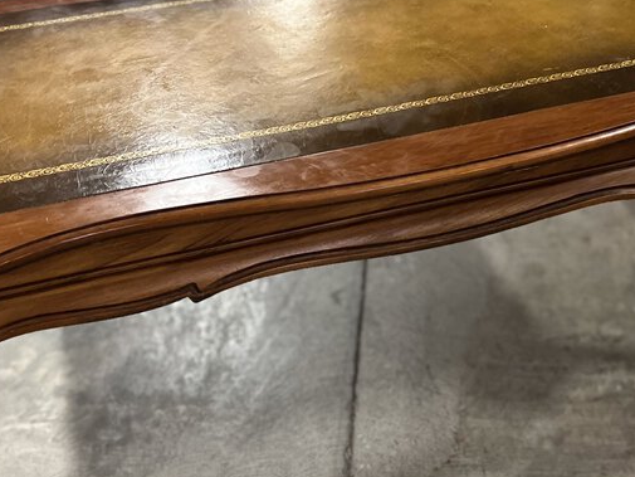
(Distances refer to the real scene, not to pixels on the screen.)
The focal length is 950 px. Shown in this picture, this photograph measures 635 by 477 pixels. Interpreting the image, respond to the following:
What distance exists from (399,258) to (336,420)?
0.54 metres

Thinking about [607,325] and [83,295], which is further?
[607,325]

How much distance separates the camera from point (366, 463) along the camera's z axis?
1.74 meters

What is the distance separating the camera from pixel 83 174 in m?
1.36

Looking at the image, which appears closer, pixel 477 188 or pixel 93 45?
pixel 477 188

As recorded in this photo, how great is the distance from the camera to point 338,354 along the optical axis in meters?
1.99

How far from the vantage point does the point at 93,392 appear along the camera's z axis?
194 cm

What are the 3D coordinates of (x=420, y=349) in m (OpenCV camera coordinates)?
(0.22, 0.23, 1.99)

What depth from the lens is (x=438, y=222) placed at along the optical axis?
141 cm

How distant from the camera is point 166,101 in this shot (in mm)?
1520

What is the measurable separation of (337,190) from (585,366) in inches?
34.5

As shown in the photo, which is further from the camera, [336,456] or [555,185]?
[336,456]

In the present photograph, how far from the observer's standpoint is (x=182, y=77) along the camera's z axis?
1.58 metres

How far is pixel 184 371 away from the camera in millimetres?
1975

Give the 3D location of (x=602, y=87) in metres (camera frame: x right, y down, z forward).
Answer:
(0.45, -0.24, 1.48)

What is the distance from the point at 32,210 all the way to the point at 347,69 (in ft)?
1.88

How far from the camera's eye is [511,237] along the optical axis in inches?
90.4

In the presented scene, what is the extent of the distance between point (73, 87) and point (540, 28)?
0.81m

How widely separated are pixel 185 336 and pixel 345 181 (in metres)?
0.88

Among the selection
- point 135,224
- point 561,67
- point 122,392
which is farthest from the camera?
point 122,392

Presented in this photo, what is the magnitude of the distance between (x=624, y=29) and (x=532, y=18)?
16 cm

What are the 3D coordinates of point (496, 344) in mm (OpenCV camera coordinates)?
(378, 224, 1985)

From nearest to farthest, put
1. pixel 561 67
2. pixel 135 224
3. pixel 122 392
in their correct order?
1. pixel 135 224
2. pixel 561 67
3. pixel 122 392
